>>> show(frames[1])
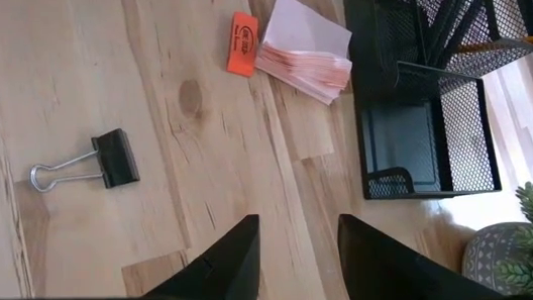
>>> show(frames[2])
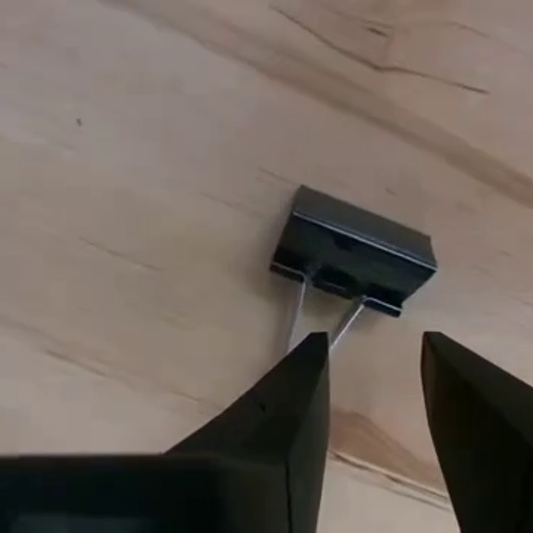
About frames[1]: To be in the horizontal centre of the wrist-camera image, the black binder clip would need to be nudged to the right.
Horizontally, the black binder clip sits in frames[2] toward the right.
